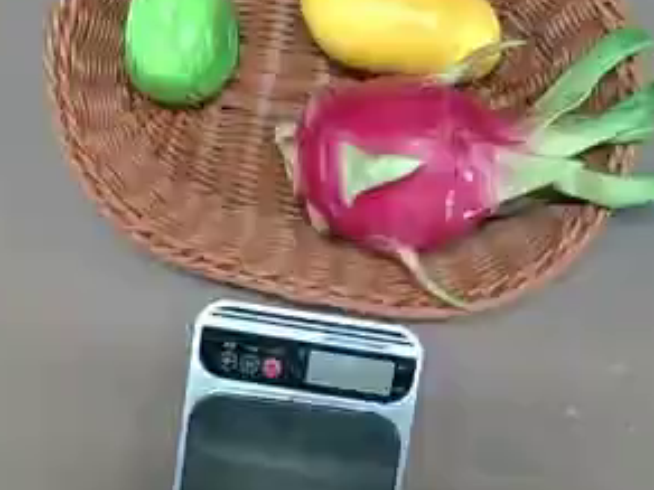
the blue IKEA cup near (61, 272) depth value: no blue IKEA cup in this image
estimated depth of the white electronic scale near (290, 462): 55.4 cm
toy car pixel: toy car not visible
